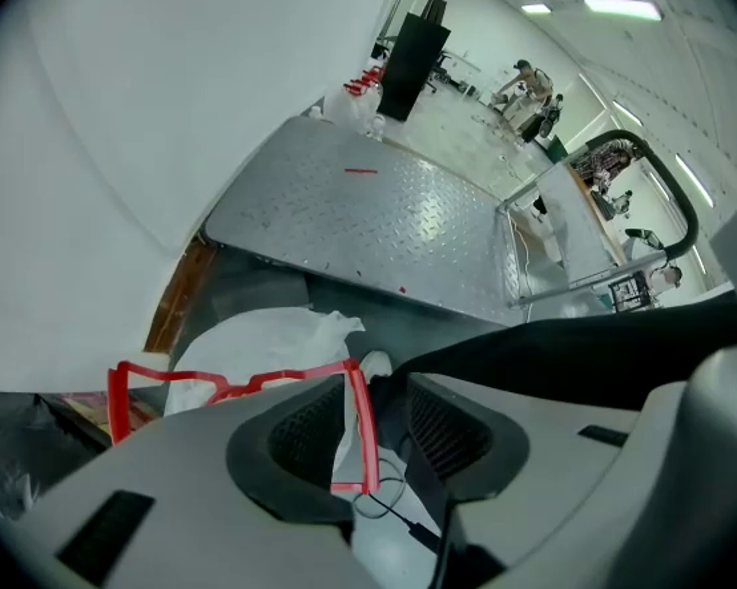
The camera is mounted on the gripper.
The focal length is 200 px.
So is the spot at pixel x=357, y=354 further from the camera than 120 cm, would you say? No.
Find the diamond-plate deck and give the pixel. x=378, y=212
How far is the spot at pixel x=310, y=285 from me, looking through this camera, in centimeters? Reply in plain English. Relative to the camera, the spot at pixel x=310, y=285 sits at a depth of 63.1 cm.
